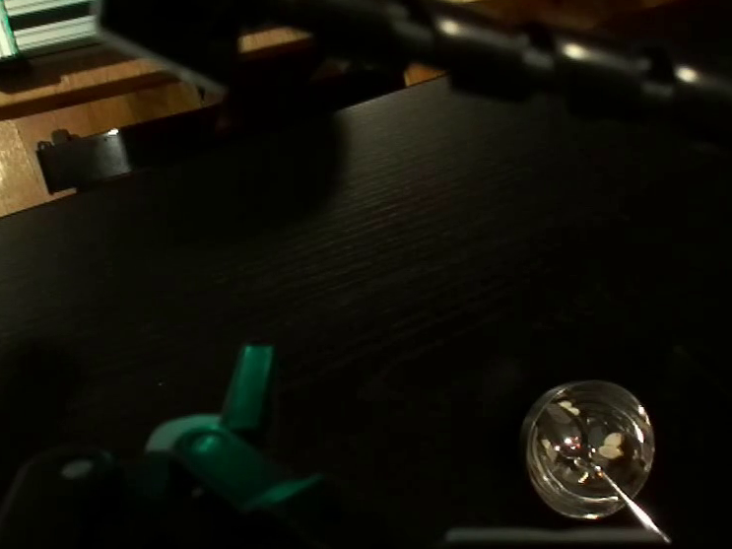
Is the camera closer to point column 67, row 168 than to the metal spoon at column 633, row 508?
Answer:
no
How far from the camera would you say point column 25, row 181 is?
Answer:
121.5 cm
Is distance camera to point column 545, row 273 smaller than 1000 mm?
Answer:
yes
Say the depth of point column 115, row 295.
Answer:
57.1 cm
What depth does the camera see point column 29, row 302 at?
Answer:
55.5 cm
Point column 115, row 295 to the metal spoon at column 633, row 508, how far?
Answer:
46.9 cm
